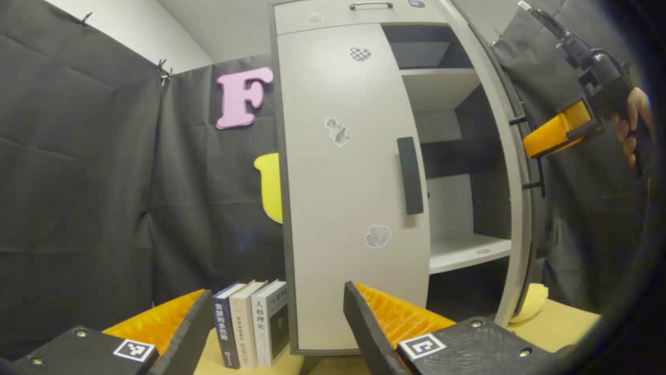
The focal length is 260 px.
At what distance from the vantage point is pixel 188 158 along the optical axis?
3.491 ft

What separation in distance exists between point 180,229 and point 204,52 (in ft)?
7.636

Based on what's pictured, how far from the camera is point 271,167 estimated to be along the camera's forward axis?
43.23 inches

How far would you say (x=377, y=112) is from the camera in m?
0.487

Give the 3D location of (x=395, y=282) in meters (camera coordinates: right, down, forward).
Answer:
(0.132, 0.213, 0.467)

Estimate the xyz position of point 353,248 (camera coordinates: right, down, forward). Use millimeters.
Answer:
(43, 132, 475)

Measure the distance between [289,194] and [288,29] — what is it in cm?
47.2

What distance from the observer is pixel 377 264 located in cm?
47.1

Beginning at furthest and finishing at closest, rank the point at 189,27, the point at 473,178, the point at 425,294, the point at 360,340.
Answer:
the point at 189,27, the point at 473,178, the point at 425,294, the point at 360,340

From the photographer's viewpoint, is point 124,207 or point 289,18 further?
point 124,207

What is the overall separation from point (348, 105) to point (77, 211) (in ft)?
3.154

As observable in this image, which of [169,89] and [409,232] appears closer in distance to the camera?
[409,232]

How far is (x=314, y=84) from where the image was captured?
50.3cm

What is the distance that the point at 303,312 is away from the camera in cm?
47.4

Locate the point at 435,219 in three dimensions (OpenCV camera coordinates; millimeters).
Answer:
(331, 116, 762)

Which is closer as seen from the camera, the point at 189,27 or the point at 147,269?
the point at 147,269

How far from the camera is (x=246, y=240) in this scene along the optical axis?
3.477ft

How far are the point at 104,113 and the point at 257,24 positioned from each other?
1940mm

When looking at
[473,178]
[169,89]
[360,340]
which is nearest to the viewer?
[360,340]

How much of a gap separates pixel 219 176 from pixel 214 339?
79.5 cm

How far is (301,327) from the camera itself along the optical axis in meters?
0.473

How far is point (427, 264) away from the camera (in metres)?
0.463

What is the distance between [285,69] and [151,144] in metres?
0.946
